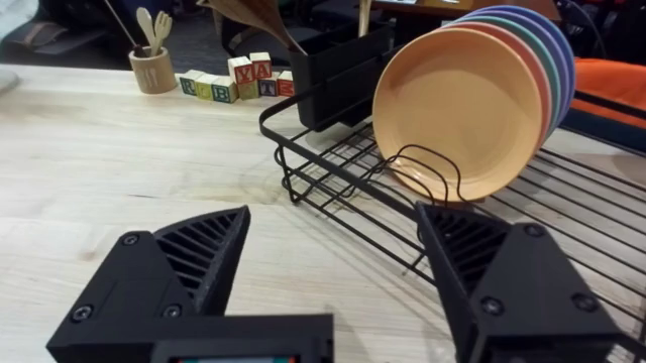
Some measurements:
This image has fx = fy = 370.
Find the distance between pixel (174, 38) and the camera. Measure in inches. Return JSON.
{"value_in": 113.5}
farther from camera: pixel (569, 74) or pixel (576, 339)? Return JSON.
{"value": "pixel (569, 74)"}
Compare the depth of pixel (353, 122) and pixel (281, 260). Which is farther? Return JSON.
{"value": "pixel (353, 122)"}
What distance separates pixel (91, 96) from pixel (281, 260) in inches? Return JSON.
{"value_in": 18.3}
